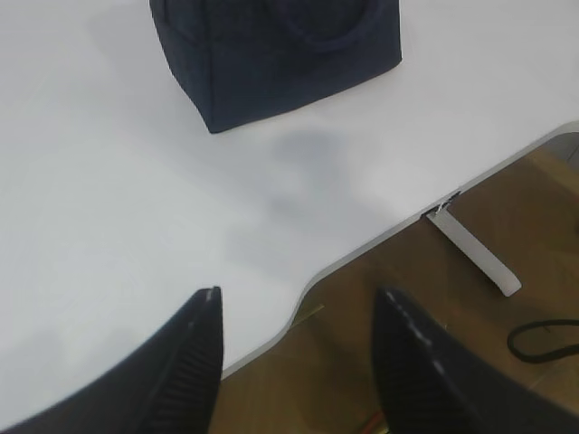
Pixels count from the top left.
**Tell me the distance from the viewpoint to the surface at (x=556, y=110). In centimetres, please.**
Approx. 43.1 cm.

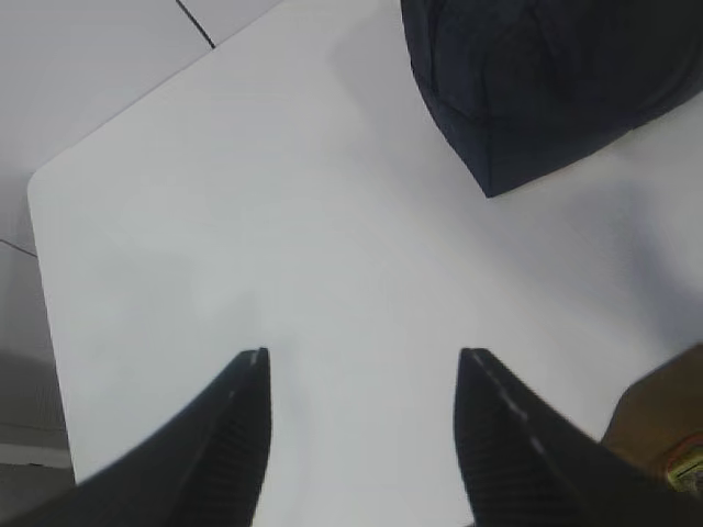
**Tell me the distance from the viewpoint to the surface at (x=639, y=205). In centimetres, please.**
Approx. 39.4 cm.

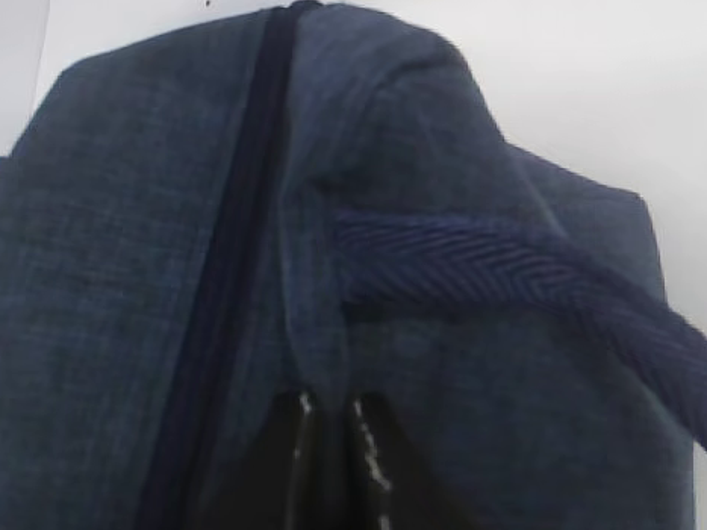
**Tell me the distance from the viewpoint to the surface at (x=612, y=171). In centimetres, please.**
Approx. 25.7 cm.

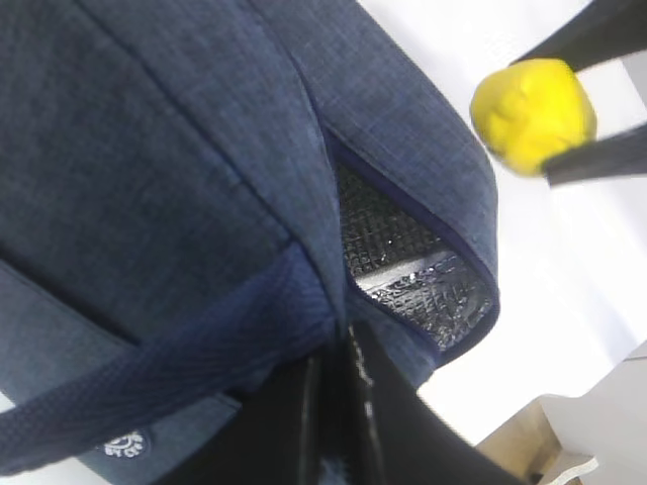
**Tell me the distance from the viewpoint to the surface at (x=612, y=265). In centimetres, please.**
Approx. 47.9 cm.

